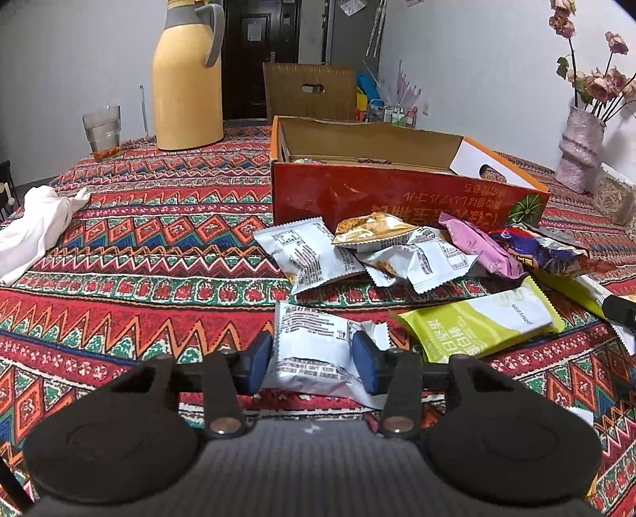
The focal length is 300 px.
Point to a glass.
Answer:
[101,129]

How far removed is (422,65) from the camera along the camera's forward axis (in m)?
1.625

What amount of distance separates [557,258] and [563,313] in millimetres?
69

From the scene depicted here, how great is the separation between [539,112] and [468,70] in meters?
0.585

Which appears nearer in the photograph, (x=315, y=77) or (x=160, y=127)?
(x=160, y=127)

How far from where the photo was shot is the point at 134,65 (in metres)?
1.796

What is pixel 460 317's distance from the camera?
0.172 meters

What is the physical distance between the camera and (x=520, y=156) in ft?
3.056

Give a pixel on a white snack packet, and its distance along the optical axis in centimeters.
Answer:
(314, 350), 13.2 centimeters

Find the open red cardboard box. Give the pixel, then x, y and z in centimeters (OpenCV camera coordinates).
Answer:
(398, 195), at (7.5, -6.3, 25.2)

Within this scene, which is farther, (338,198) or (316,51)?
(316,51)

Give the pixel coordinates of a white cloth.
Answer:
[36,226]

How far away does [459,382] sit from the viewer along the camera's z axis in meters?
0.075

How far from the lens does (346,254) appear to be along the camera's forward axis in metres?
0.209

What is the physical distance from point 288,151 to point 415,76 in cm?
194.8

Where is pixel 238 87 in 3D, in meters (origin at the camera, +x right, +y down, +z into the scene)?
(-1.155, -2.756, 3.897)

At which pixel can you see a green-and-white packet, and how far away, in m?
[481, 326], 0.165 m

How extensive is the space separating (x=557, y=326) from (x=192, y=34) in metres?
0.629

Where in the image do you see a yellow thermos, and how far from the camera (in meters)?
(189, 75), 0.407 meters

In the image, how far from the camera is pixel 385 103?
2349mm

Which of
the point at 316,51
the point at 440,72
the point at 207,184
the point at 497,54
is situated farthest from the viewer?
the point at 316,51

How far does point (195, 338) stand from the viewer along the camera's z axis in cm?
17.2

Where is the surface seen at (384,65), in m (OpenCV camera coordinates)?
(0.676, -1.909, 2.303)
